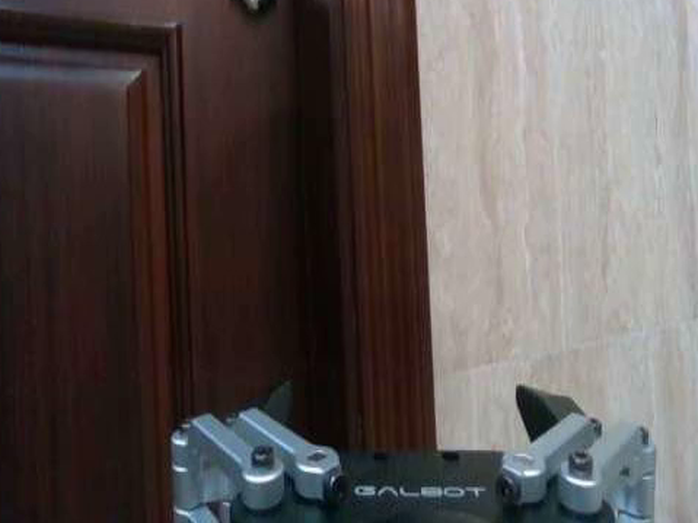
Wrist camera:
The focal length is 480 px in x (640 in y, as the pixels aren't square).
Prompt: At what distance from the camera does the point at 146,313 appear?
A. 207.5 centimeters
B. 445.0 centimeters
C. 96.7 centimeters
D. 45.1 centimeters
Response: D

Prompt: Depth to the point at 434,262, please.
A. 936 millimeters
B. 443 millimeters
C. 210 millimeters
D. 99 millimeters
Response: B

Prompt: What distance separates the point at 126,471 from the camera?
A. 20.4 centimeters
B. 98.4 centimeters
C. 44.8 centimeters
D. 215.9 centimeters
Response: C

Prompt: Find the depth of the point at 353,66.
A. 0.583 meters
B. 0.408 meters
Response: B

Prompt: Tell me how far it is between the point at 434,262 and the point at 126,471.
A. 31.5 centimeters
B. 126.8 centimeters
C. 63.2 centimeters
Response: A

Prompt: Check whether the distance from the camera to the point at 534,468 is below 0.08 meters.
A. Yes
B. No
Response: B

